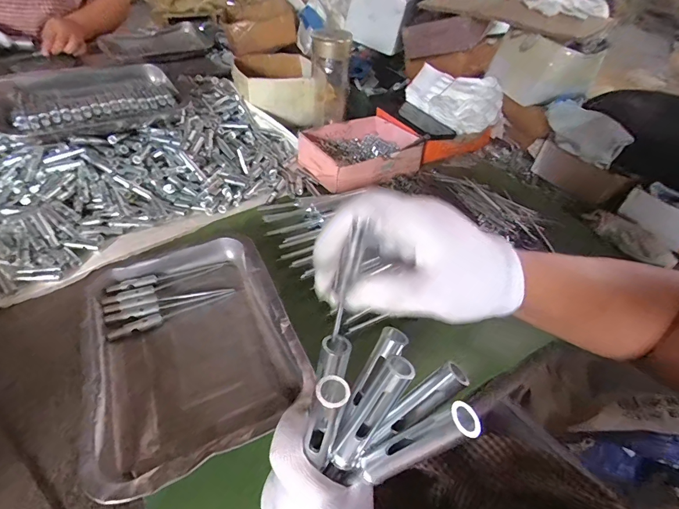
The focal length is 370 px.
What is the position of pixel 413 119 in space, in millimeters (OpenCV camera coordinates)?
(144, -262, 722)

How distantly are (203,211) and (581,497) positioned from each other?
1.872ft

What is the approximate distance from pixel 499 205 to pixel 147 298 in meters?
0.515

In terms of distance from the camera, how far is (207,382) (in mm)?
354

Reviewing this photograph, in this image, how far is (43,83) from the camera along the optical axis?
584mm

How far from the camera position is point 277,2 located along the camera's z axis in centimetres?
88.6

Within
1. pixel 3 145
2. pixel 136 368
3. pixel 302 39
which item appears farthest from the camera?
pixel 302 39

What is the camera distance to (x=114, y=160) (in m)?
0.531

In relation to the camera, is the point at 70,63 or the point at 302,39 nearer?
the point at 302,39

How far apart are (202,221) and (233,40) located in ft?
1.673

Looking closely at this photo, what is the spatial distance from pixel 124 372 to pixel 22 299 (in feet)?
0.555

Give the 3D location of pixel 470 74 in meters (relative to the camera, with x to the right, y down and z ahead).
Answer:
(0.258, -0.357, 0.735)

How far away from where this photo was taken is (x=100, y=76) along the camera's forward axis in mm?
631

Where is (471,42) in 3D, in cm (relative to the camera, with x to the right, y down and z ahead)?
(24.5, -39.5, 68.9)

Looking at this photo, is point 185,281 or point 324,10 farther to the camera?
point 324,10

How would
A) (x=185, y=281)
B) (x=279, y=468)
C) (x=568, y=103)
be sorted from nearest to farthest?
(x=279, y=468), (x=185, y=281), (x=568, y=103)

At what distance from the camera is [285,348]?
35.3 cm

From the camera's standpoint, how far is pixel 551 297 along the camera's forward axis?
28.5cm

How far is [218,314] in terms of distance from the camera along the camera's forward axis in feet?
1.366

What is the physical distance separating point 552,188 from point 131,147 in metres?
0.687

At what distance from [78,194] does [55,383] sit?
26.2cm

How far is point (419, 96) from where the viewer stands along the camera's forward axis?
2.251ft

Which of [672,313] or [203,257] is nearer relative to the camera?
[672,313]
